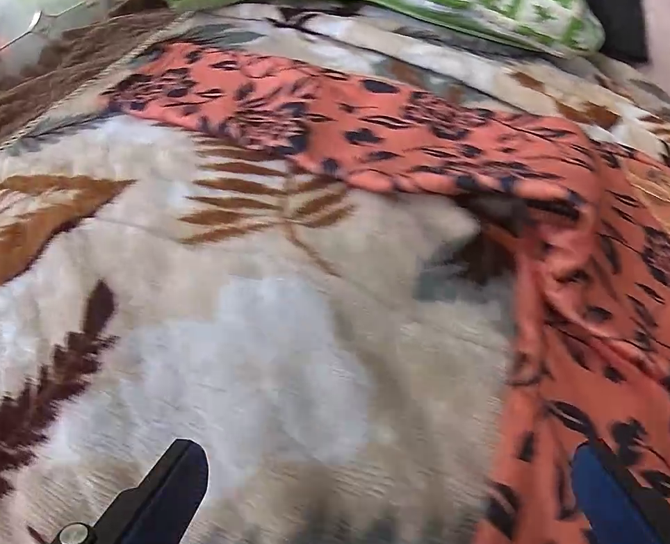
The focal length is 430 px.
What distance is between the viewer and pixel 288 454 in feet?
0.466

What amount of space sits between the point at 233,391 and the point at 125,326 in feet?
0.208

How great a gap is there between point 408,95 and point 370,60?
0.087 metres

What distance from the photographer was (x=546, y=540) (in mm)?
126

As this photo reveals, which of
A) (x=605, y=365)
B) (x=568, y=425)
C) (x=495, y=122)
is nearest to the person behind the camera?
(x=568, y=425)

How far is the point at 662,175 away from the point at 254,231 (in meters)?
0.355

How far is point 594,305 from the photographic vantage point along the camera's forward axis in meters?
0.188

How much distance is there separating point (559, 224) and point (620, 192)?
0.141 meters

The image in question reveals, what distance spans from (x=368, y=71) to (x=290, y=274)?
0.251m

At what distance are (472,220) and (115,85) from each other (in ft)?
1.016

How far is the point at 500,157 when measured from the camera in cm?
24.9

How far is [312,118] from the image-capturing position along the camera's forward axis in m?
0.269

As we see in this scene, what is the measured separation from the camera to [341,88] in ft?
1.022

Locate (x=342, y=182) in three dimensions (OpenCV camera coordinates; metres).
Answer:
(0.004, -0.052, 0.243)

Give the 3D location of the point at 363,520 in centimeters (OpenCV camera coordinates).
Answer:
(0.8, 8.6, 13.1)

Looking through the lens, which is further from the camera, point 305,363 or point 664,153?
point 664,153

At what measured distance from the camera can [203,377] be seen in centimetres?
16.0

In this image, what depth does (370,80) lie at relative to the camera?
0.325 meters

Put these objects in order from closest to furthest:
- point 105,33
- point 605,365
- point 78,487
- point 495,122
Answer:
point 78,487
point 605,365
point 495,122
point 105,33

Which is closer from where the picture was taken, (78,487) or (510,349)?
(78,487)

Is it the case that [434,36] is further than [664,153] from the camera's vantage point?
Yes

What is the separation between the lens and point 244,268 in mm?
188

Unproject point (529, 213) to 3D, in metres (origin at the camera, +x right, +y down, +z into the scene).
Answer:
(0.110, -0.036, 0.226)
